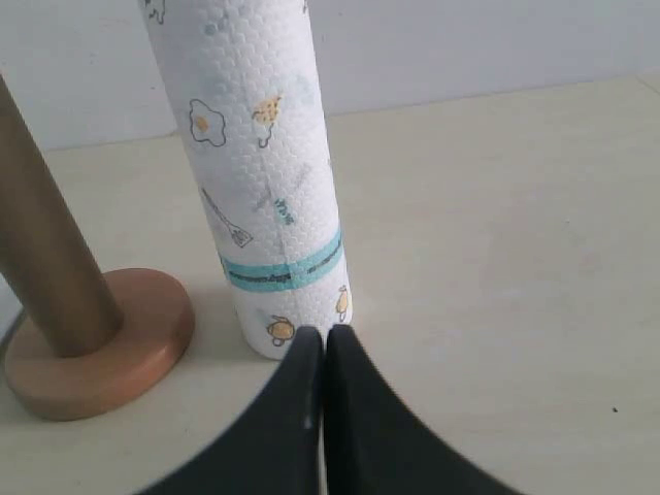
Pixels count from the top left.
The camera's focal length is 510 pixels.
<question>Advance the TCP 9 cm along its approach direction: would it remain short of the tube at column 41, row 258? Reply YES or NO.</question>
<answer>YES.</answer>
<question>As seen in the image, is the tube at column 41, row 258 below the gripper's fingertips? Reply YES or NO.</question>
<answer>NO.</answer>
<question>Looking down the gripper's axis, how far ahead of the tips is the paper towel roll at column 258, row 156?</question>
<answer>15.8 cm.</answer>
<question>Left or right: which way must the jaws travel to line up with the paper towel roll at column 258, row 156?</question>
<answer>Left.</answer>
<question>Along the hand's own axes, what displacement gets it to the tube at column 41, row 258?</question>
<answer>Left: 17.1 cm; down: 5.5 cm; forward: 18.5 cm.</answer>
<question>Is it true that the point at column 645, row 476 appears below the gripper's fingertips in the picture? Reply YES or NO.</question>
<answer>YES.</answer>
